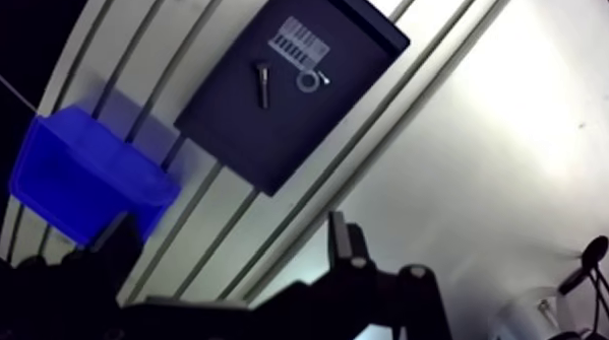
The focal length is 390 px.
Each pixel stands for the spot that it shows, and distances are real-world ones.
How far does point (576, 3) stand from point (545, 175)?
21.7cm

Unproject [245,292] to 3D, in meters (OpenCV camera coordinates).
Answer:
(-0.076, 0.158, 0.482)

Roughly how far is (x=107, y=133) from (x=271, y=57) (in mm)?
195

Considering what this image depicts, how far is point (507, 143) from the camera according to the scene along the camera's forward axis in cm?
40.5

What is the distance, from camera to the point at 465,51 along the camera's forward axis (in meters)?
0.369

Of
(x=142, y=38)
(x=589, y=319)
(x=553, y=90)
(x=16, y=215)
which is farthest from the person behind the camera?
(x=589, y=319)

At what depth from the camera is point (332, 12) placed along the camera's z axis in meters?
0.353

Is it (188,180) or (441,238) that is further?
(441,238)

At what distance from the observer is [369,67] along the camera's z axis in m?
0.373

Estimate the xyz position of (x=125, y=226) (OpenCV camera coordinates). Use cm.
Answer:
(-7.6, 2.4, 15.2)

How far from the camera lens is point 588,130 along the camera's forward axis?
40.1 centimetres

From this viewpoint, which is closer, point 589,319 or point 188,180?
point 188,180

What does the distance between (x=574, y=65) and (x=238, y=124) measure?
1.303 ft

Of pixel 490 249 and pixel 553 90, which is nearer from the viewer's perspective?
pixel 553 90

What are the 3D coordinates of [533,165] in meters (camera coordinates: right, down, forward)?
(0.279, -0.006, 0.417)

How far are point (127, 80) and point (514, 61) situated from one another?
0.417m

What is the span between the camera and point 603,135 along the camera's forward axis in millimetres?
404

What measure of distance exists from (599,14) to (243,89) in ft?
1.424

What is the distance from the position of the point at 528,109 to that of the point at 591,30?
138 mm

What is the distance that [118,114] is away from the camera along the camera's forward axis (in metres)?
0.387

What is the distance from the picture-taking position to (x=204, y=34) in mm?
361

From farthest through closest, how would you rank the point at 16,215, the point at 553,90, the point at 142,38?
the point at 16,215 > the point at 553,90 > the point at 142,38

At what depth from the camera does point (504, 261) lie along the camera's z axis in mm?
469
